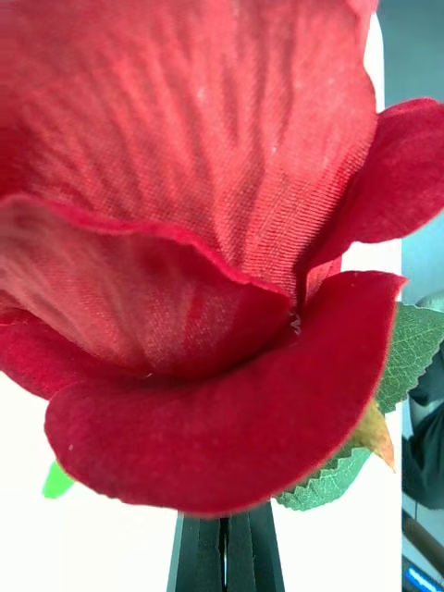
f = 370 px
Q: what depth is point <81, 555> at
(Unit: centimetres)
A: around 22.1 centimeters
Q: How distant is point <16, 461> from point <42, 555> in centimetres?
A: around 6.1 centimeters
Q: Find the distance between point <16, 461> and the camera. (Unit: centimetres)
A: around 20.0 centimeters
